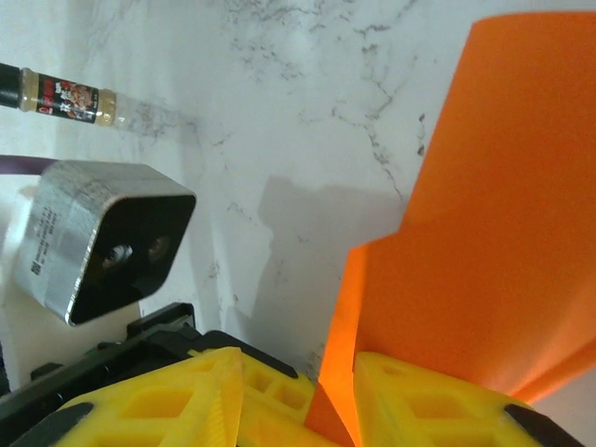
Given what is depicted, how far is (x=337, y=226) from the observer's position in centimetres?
13.5

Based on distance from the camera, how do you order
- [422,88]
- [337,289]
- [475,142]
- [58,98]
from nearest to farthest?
[475,142] → [422,88] → [337,289] → [58,98]

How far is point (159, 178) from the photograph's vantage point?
12.6 cm

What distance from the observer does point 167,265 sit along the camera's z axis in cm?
13.8

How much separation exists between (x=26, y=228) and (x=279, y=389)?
0.307 ft

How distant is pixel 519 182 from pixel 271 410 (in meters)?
0.09

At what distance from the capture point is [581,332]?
74 mm

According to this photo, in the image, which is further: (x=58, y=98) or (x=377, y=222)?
(x=58, y=98)

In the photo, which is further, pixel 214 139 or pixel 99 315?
pixel 214 139

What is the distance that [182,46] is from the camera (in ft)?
0.84

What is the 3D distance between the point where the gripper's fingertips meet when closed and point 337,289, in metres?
0.04

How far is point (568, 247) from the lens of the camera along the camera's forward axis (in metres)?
0.07

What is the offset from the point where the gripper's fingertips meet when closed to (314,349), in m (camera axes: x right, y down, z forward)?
(0.006, 0.011, 0.047)

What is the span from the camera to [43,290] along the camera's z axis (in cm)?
10.5

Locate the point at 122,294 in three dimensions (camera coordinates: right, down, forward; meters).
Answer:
(-0.058, 0.023, 0.121)

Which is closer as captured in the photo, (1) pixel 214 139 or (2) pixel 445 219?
(2) pixel 445 219

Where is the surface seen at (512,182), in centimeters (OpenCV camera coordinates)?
(4.7, -1.0, 8.0)

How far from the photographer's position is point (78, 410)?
0.204 ft

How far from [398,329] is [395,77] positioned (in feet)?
0.26

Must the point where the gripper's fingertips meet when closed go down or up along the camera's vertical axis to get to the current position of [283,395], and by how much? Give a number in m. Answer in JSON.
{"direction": "down", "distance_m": 0.022}

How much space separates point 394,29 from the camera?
12.0cm

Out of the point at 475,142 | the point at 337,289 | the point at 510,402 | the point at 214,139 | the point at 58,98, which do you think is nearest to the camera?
the point at 510,402

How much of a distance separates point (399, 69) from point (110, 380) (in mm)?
137

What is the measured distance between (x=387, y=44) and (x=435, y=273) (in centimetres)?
8.0

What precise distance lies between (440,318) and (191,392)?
56 mm

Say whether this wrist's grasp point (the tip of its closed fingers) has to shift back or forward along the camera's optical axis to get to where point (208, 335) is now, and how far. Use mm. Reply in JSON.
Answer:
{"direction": "forward", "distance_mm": 50}

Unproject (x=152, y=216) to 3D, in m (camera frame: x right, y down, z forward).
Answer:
(-0.046, -0.003, 0.114)
